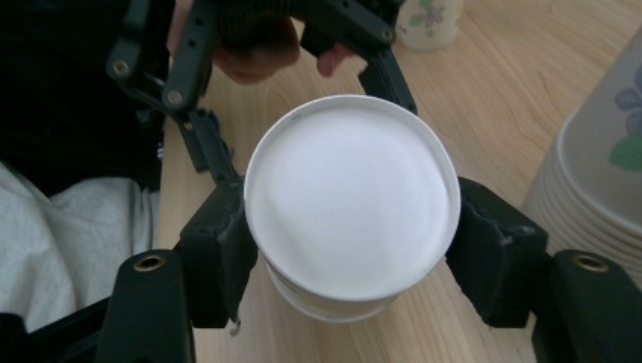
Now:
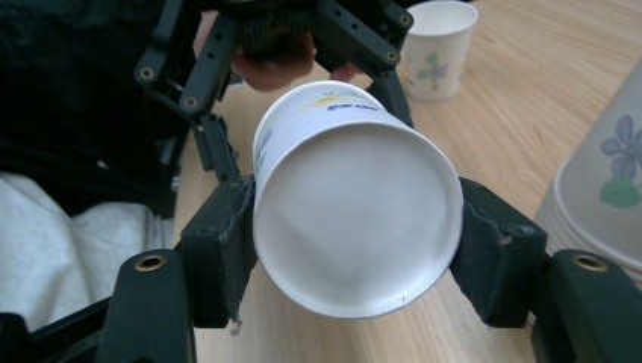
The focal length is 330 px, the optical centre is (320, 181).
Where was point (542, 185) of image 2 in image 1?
[546, 139]
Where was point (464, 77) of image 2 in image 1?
[462, 21]
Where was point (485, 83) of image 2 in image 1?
[486, 27]
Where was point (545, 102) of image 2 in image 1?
[553, 44]
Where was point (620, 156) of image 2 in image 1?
[636, 110]
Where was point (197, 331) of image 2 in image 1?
hidden
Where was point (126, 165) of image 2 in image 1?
[107, 138]
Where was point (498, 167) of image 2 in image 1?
[498, 120]
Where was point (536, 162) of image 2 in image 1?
[540, 113]
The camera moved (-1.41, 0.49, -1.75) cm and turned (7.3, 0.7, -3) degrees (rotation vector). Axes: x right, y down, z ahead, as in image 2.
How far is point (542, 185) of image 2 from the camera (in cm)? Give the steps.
Match in image 1: (546, 139)
Lens distortion: small
With the camera's turn undone = (546, 139) rotated by (-7.3, -0.7, 3) degrees = (540, 193)
Parallax in y = 193 − 185 = 8 px, too small to triangulate
Depth ≈ 26.0 cm
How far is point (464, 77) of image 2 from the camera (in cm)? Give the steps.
Match in image 1: (462, 21)
Lens distortion: small
With the camera's turn undone = (462, 21) rotated by (-7.3, -0.7, 3) degrees = (457, 78)
Parallax in x = 457 − 464 = -7 px, too small to triangulate
Depth ≈ 37.3 cm
